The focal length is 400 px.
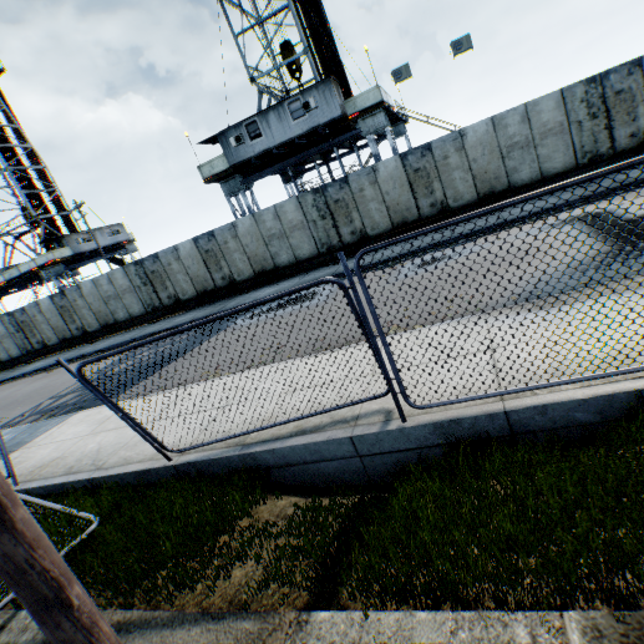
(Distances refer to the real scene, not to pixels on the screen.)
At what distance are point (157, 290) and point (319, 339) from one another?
1559cm

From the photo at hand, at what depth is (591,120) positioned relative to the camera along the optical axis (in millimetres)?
13535

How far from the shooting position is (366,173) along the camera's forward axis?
16.6 metres

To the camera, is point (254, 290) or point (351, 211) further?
point (254, 290)

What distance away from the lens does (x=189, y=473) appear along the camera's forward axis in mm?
6225

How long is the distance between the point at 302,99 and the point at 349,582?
20.9m

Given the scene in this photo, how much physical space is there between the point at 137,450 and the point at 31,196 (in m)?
47.4

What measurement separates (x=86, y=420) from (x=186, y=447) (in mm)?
5440

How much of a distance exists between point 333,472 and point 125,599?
99.5 inches

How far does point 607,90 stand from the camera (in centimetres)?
1306

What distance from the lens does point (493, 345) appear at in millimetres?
5715

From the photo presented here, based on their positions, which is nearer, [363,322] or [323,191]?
[363,322]

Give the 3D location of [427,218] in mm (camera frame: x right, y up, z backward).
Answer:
(4546, 4448, -16567)

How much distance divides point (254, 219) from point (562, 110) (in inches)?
526

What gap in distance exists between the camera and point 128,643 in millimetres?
3611

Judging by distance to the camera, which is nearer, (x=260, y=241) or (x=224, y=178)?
(x=260, y=241)

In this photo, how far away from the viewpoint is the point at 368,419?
5274 millimetres

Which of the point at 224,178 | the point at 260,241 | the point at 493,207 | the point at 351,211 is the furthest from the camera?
the point at 224,178

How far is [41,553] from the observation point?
2.09 metres

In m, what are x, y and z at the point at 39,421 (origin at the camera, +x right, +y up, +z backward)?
(-7.91, -2.76, -11.87)

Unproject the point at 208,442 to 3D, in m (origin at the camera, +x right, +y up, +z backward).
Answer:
(-1.65, -1.76, -6.09)

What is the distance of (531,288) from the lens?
7.57 metres

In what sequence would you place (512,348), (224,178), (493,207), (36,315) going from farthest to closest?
(36,315) > (224,178) > (512,348) > (493,207)
